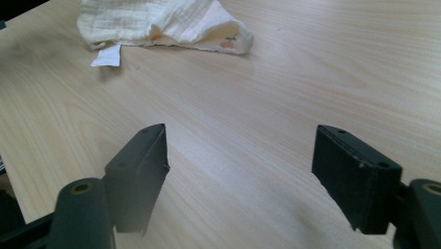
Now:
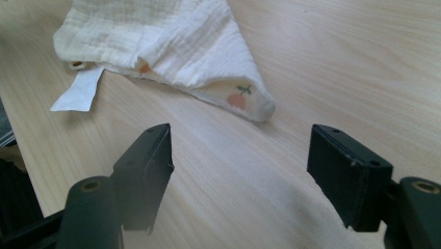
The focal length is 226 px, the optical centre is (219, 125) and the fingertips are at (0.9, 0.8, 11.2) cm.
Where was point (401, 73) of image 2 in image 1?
[366, 81]
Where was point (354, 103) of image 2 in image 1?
[324, 111]
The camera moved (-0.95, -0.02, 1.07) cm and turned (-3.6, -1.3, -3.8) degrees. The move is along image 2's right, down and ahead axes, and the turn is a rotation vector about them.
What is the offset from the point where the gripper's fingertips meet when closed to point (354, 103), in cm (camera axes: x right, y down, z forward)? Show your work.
Match in image 1: (324, 111)
Lens distortion: small
Corrected for the turn = (324, 111) rotated by (3.6, 1.3, 3.8) degrees = (332, 104)
Shift in x = 332 - 354 = -22 px
Pixels from centre = 332 - 219 = 113 px
Depth = (focal length * move right - pixels from centre * move ahead) / shift = (226 * (-0.95) - 113 * 1.07) / (-22) = (-214.7 - 120.91) / (-22) = -335.61 / (-22) = 15.3 cm
Right of the camera = (x - centre x) * depth / focal length = (354 - 219) * 15.3 / 226 = 9.1 cm
Down from the camera = (y - centre y) * depth / focal length = (103 - 125) * 15.3 / 226 = -1.5 cm
Offset = (right, down, depth) - fingertips = (9.1, -1.5, 15.3) - (0.9, 0.8, 11.2) = (8.2, -2.3, 4.1) cm
Would the fingertips close on that exact spot? no
